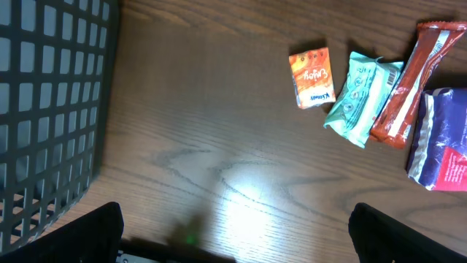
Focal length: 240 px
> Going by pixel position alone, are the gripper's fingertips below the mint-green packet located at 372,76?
yes
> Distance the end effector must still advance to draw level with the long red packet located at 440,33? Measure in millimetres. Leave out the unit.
253
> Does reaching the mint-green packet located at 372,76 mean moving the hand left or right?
right
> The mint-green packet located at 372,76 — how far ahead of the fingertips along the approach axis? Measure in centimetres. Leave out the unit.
23.4
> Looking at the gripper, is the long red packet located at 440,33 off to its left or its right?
right
